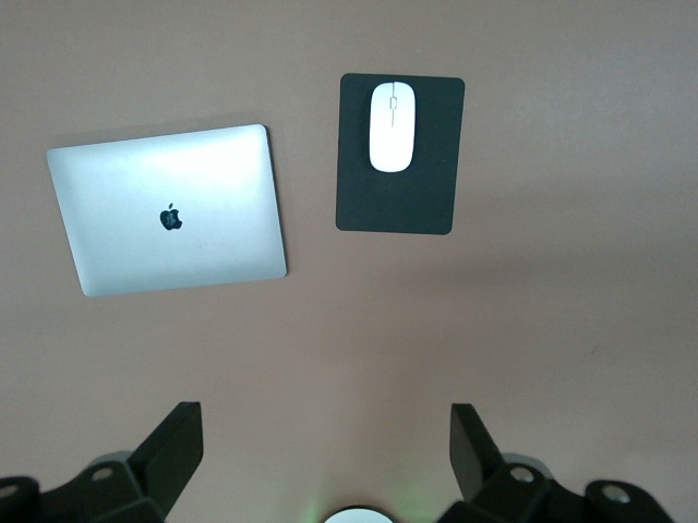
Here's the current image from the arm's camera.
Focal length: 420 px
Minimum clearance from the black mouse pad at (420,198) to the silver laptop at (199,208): 7.9 centimetres
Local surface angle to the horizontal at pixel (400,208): 0 degrees
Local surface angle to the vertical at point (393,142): 81 degrees
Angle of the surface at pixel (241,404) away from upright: 90 degrees
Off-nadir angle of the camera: 13 degrees
